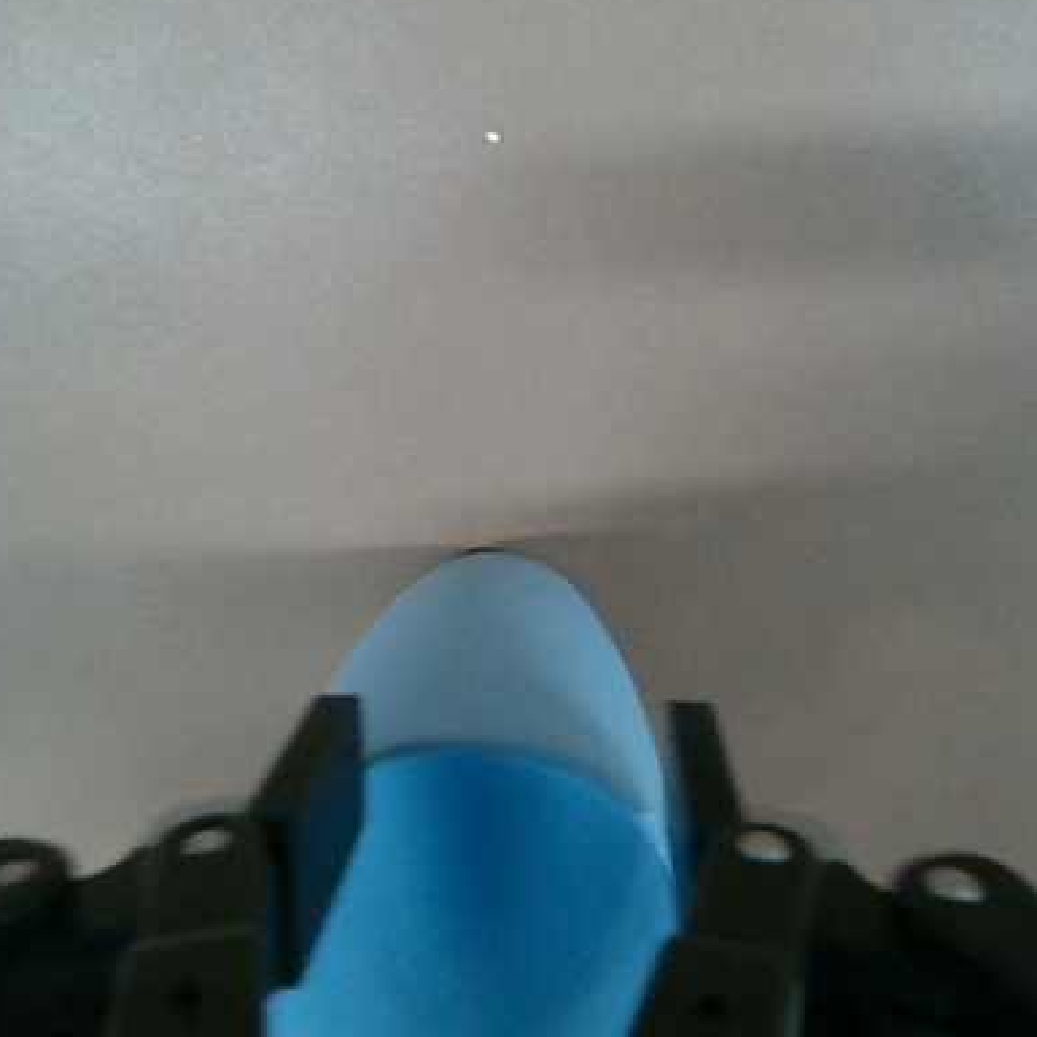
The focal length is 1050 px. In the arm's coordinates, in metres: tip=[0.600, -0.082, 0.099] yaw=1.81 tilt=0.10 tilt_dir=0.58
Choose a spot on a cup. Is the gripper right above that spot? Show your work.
Cup: at (491, 798)
Where the gripper would land: (511, 796)
Gap right in the picture ≈ -0.003 m
Gap up in the picture ≈ 0.003 m
Picture right, in the arm's axes = (cos(yaw), sin(yaw)) = (cos(1.81), sin(1.81)) = (-0.237, 0.972)
Picture up, in the arm's axes = (-sin(yaw), cos(yaw)) = (-0.972, -0.237)
Move = gap right · picture right + gap up · picture up = -0.003 · (-0.237, 0.972) + 0.003 · (-0.972, -0.237) = (-0.002, -0.004) m
Target = tip + move = (0.600, -0.082) + (-0.002, -0.004) = (0.598, -0.086) m
Length of the move = √((-0.002)² + (-0.004)²) = 0.004 m
Lined up (within 0.02 m)? 0.004 < 0.02, so yes
